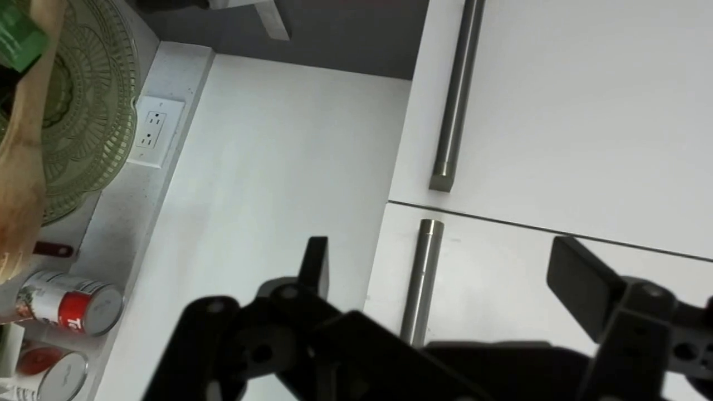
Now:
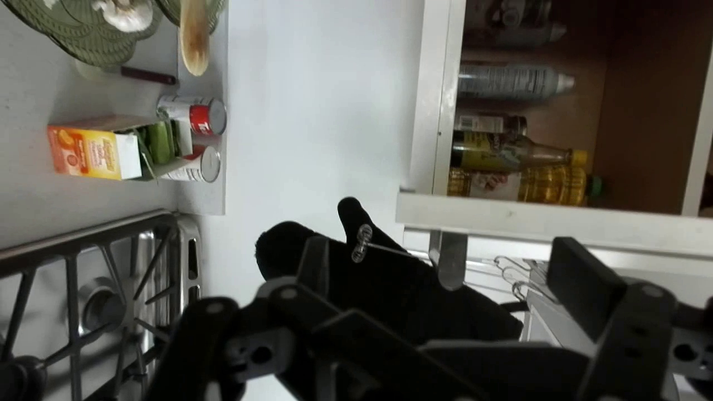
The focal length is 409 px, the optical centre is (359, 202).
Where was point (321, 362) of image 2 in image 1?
on the gripper
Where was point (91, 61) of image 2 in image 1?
out of view
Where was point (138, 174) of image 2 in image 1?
out of view
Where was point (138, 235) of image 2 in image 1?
out of view
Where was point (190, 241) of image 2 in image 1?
out of view
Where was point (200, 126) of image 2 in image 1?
[70, 322]
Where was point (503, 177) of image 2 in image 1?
out of view
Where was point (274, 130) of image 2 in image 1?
hidden
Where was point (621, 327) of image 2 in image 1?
on the gripper
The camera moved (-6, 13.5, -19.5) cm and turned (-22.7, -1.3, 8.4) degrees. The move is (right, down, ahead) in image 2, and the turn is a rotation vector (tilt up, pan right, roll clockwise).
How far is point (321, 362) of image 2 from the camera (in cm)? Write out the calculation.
Same point in image 1: it moves with the camera, so can't triangulate
Depth ≈ 9.5 cm
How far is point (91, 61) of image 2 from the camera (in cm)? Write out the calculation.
Same point in image 1: out of view, so can't triangulate
Depth ≈ 47.6 cm
